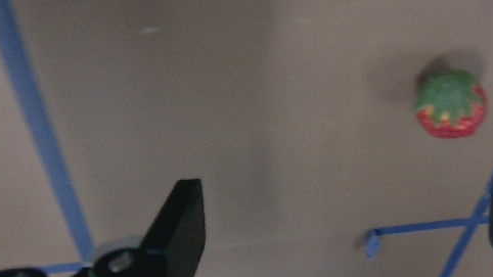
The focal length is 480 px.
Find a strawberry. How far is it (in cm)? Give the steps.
Position in the image: (451, 101)
Opposite edges: (416, 104), (485, 104)
Apparent size = 485 - 416 = 69 px
Real size ~ 3.3 cm
Distance = focal length * real size / apparent size = 480 * 3.3 / 69 = 23.0 cm
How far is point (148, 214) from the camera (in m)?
0.261
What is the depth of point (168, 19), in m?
0.190
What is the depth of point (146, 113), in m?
0.217
